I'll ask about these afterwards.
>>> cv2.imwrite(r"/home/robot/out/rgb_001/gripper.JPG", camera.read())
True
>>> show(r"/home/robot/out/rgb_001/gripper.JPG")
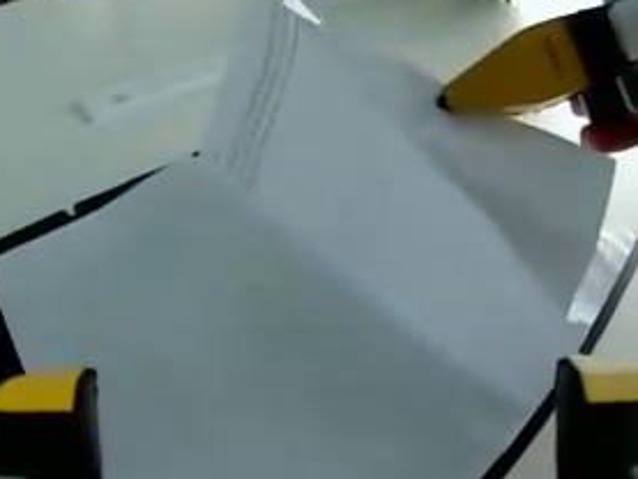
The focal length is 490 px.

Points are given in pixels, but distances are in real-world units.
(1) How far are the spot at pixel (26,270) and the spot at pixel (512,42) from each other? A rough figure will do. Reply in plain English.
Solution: 31 cm or so.
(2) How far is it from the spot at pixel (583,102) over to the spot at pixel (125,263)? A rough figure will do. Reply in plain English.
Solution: Close to 27 cm.
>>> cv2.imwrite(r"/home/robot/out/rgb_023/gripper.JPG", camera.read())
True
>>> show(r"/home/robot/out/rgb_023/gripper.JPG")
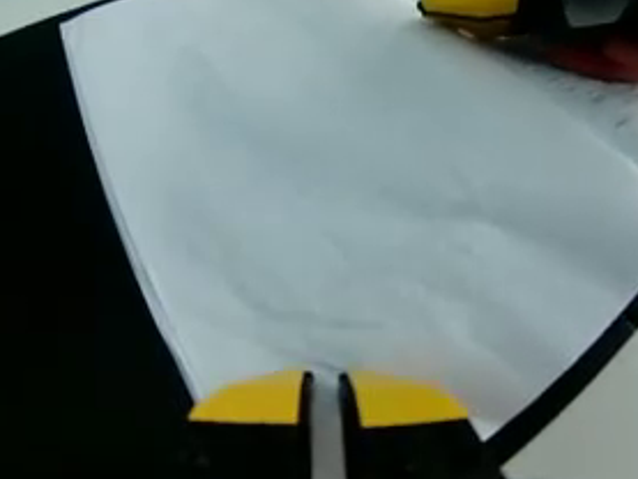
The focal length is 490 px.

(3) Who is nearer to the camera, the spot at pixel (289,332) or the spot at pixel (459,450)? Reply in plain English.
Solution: The closer one is the spot at pixel (459,450).
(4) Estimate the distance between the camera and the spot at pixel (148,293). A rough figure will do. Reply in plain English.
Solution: I'd say 14 cm.
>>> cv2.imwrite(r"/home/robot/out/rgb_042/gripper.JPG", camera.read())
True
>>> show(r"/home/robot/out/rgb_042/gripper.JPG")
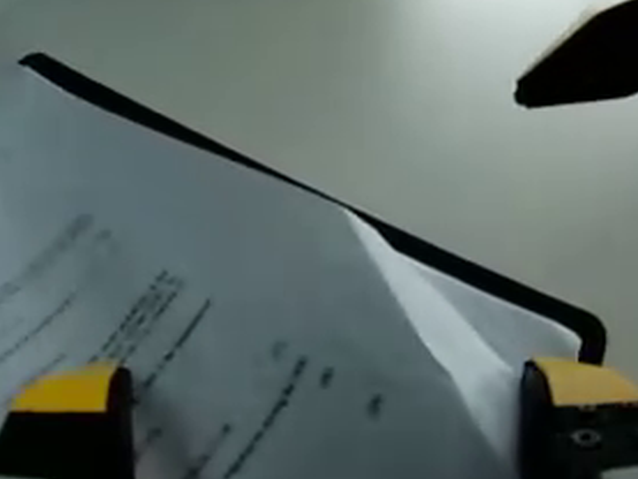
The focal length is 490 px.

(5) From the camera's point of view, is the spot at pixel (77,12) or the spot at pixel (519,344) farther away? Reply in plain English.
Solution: The spot at pixel (77,12) is the more distant one.
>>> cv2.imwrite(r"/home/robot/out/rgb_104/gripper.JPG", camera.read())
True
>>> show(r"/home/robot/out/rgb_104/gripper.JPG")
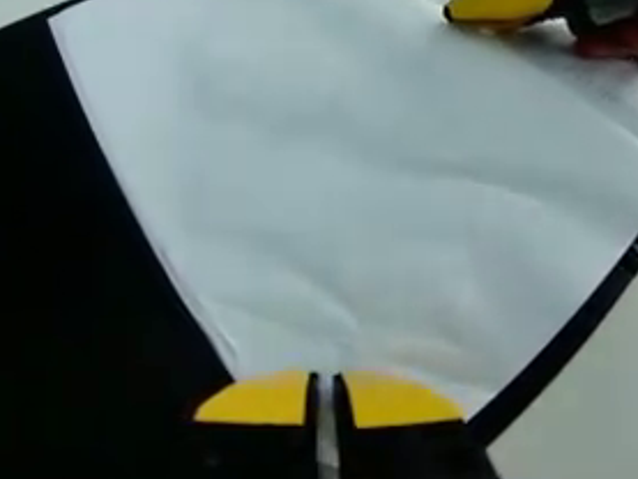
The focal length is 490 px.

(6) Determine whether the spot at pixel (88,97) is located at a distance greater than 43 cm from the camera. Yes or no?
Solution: no
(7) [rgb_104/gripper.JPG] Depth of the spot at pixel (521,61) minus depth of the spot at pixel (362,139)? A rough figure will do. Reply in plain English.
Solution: Roughly 3 cm.
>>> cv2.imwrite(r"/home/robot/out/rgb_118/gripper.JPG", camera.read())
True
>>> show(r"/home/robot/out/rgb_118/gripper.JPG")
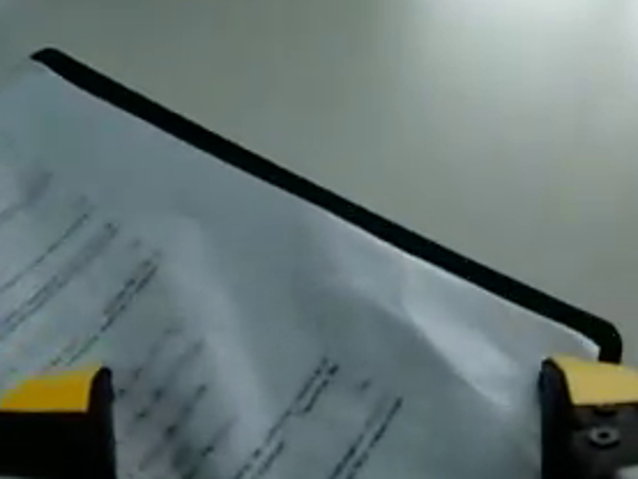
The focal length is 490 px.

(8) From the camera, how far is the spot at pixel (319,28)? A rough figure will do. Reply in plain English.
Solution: Depth: 25 cm.
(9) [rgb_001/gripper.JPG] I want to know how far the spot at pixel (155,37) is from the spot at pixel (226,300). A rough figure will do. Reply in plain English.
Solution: ~45 cm
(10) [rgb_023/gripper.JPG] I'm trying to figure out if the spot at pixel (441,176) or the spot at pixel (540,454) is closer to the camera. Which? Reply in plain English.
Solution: Pretty sure it's the spot at pixel (540,454).
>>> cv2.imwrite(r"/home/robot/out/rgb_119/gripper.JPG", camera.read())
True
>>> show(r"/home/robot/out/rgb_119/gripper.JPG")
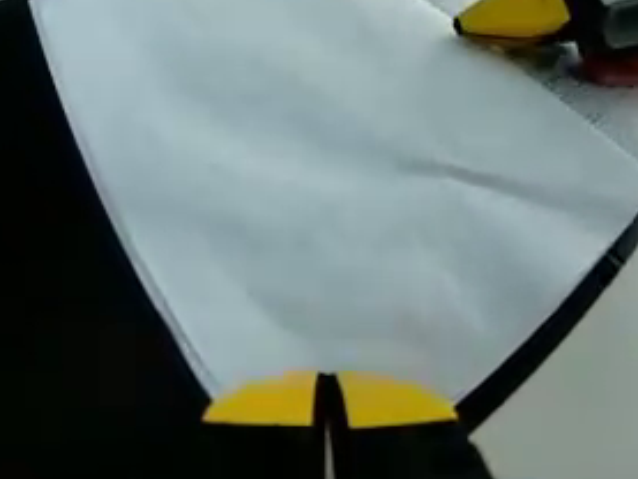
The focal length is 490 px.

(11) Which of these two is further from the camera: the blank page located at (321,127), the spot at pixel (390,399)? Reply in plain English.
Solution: The blank page located at (321,127) is deeper.
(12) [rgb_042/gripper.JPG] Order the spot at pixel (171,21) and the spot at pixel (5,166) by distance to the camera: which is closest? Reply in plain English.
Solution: The nearer one is the spot at pixel (5,166).
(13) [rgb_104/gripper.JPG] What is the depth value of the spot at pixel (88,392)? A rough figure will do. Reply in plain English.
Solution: Somewhere near 12 cm.
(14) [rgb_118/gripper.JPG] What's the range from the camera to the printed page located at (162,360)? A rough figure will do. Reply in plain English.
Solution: It's roughly 13 cm from the lens.
